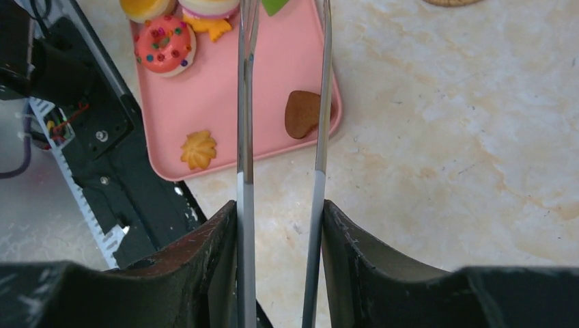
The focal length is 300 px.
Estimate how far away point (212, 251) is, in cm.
8.9
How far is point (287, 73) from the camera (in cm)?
30.9
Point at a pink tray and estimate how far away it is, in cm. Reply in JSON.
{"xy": [273, 61], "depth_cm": 31.5}
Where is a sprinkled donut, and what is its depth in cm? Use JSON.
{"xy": [165, 42], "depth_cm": 31.9}
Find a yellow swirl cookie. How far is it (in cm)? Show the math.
Pixel: (199, 150)
Opposite edges: (198, 131), (198, 169)
Size in the image = 169 - 131 = 38 px
True size ≈ 4.1 cm
Distance = focal length · true size / size in the image = 300 · 4.1 / 38 = 32.4 cm
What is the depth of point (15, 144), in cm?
40.0
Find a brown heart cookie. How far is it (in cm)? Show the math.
Pixel: (302, 113)
Opposite edges: (299, 138), (304, 91)
Size in the image = √((304 - 299)² + (138 - 91)²) = 47 px
True size ≈ 4.8 cm
Distance = focal length · true size / size in the image = 300 · 4.8 / 47 = 30.6 cm
